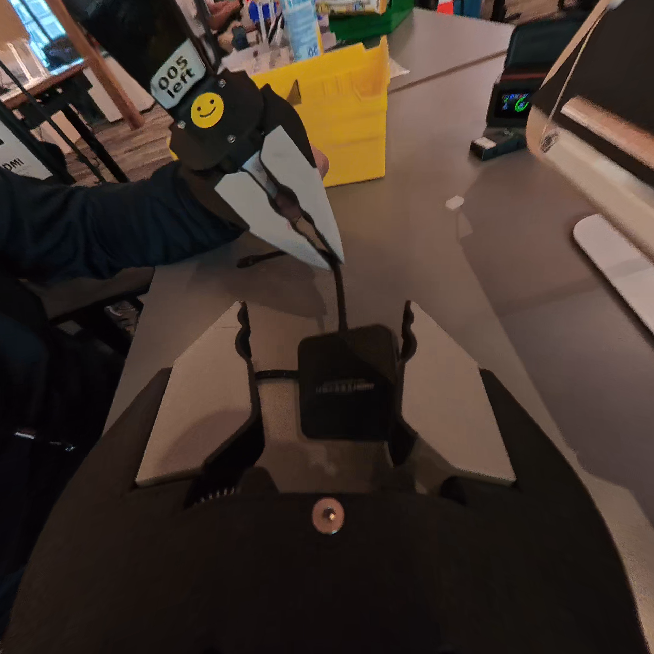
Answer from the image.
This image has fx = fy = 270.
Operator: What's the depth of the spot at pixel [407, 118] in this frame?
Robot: 46.4 cm
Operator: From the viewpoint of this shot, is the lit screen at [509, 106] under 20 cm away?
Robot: no
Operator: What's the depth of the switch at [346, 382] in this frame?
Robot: 14.1 cm
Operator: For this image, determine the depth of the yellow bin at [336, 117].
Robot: 31.2 cm
